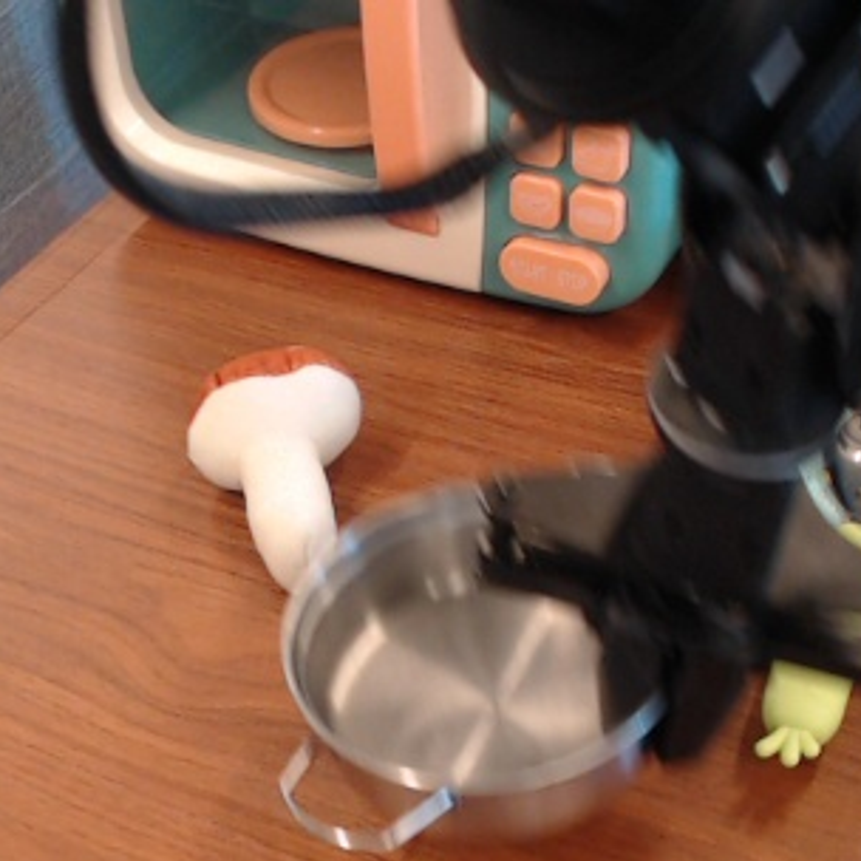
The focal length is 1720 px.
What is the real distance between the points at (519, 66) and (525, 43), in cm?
0.3
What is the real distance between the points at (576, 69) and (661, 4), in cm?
1.3
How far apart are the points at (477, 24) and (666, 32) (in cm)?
2.7
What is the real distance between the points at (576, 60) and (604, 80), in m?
0.006
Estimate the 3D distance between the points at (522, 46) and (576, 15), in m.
0.016
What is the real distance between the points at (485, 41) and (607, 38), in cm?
1.9
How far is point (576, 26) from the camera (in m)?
0.216
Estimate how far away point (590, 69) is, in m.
0.217
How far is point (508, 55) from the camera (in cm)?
22.2
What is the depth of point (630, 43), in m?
0.213
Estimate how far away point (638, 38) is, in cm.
21.2
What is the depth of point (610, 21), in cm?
21.0
